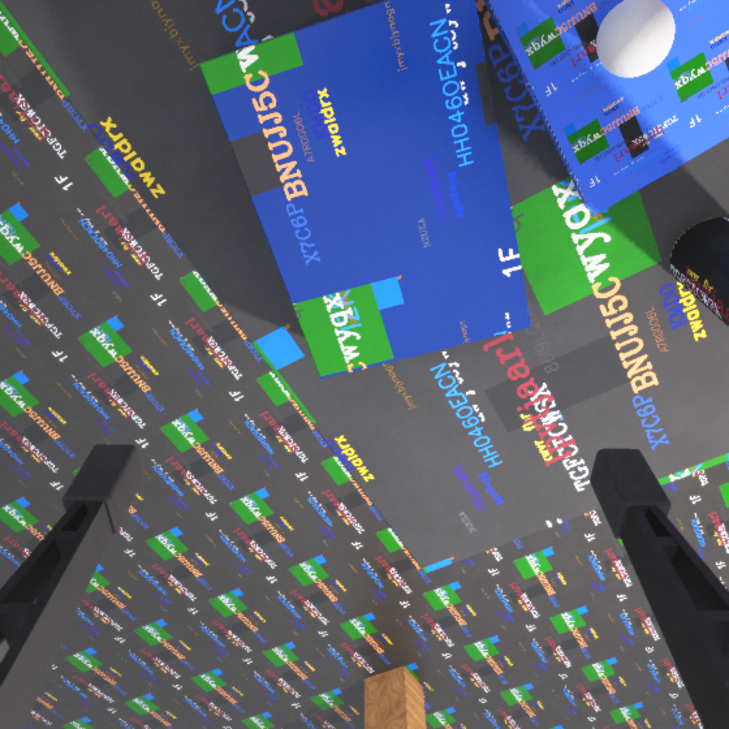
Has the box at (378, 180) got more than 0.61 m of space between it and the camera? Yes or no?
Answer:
no
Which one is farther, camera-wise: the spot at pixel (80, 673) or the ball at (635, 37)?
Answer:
the spot at pixel (80, 673)
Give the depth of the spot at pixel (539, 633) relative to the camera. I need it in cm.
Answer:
approximately 173 cm
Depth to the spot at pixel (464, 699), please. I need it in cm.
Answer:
approximately 190 cm
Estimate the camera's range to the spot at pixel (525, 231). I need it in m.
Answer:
approximately 0.43 m
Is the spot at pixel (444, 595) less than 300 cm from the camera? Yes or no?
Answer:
yes
